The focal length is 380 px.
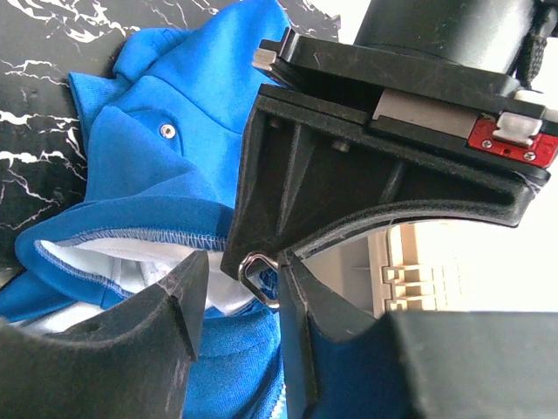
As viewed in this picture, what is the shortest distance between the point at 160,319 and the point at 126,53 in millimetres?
378

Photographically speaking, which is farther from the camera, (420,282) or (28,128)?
(420,282)

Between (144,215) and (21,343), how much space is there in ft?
0.518

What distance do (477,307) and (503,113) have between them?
0.680 meters

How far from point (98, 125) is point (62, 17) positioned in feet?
0.463

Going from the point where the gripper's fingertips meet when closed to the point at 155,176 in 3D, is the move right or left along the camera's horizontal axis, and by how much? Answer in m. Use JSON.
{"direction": "left", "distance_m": 0.064}

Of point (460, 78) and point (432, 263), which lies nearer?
point (460, 78)

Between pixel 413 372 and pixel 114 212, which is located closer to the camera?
pixel 413 372

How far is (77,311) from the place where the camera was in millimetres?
307

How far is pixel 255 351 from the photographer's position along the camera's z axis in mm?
155

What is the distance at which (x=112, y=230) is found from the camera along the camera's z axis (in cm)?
19.9

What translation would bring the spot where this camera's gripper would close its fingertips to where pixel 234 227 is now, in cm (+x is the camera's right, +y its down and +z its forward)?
(-0.5, -1.1, 2.0)

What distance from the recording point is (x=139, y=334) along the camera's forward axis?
0.067 meters

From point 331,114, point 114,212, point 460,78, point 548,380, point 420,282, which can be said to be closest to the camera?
point 548,380

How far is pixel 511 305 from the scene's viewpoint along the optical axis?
0.652 metres

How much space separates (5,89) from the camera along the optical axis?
30.6cm

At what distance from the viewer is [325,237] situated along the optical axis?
14.3 cm

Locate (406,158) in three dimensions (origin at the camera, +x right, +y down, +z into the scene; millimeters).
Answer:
(39, -16, 118)

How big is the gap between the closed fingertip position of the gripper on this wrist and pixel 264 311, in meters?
0.027

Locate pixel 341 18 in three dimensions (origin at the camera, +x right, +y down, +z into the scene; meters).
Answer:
(0.141, -0.435, 0.872)

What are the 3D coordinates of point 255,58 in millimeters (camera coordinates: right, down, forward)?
(-8, -53, 132)

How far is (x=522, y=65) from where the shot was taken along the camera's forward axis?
127 millimetres

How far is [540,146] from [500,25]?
0.045m

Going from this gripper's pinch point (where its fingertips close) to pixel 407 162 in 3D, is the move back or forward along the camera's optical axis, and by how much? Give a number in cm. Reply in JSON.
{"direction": "back", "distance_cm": 2.6}

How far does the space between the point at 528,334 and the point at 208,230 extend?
6.07 inches

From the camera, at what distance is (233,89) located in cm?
43.8

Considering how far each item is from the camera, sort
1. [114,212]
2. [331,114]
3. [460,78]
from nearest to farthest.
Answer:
[460,78] → [331,114] → [114,212]
